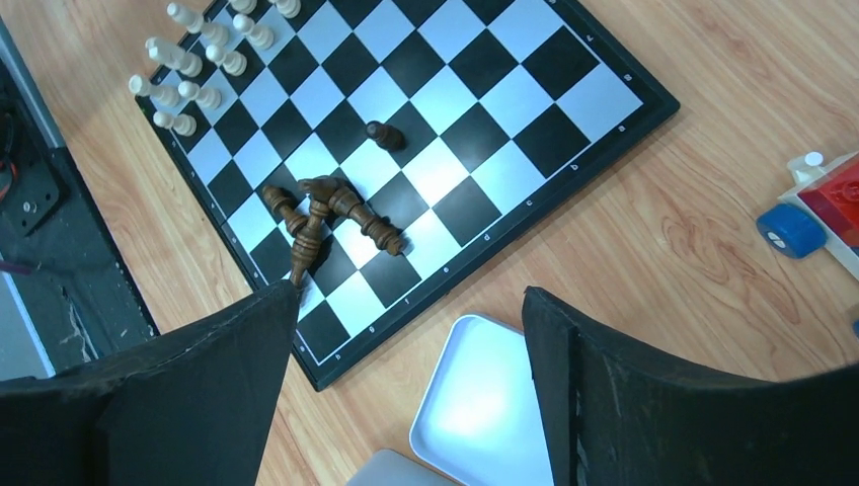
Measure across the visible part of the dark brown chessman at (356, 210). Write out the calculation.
Physical size ≈ 7.2 cm
Opposite edges: (313, 178), (404, 247)
Size in pixels = √((404 - 313)² + (247 - 178)²) = 114 px
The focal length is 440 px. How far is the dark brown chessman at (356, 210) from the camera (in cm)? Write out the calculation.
Distance from the camera = focal length × physical size / size in pixels = 440 × 7.2 / 114 = 27.8 cm
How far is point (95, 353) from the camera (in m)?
0.382
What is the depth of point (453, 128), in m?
0.266
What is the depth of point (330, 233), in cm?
29.2
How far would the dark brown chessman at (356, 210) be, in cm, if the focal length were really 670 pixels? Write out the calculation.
Distance from the camera = focal length × physical size / size in pixels = 670 × 7.2 / 114 = 42.3 cm
